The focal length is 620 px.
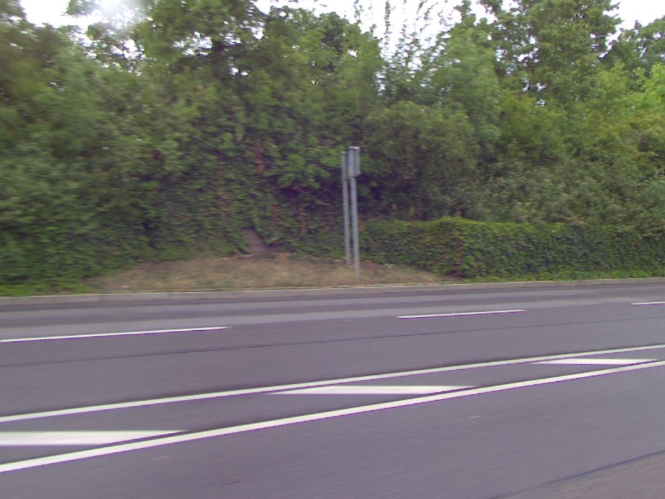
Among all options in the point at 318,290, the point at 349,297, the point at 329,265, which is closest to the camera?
the point at 349,297

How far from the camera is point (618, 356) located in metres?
7.34

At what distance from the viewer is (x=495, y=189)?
1846cm

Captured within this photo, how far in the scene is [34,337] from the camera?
24.1 ft

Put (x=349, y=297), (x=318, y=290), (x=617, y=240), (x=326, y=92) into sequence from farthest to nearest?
(x=617, y=240), (x=326, y=92), (x=318, y=290), (x=349, y=297)

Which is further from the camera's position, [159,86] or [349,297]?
[159,86]

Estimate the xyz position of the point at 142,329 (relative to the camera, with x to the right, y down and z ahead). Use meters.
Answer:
(-2.53, 1.02, 8.13)

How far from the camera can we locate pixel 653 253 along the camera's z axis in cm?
1992

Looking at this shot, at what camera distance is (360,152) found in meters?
17.2

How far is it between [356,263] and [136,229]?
5.27 metres

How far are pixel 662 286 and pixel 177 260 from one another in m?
11.7

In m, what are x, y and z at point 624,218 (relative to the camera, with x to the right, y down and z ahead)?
(9.06, -0.94, 19.93)

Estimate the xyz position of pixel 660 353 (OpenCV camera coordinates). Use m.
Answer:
(3.89, 1.18, 7.70)

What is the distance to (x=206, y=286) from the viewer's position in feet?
40.2

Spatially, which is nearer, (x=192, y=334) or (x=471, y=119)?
(x=192, y=334)

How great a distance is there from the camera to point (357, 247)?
54.1 feet

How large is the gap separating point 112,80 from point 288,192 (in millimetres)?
4975

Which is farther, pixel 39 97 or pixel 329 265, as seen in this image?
pixel 329 265

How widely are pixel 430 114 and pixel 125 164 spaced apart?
25.6 ft

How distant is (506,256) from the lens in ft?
55.6

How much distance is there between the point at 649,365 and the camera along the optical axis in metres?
7.02

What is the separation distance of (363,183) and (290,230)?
269 cm

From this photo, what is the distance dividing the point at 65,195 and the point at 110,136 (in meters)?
3.09
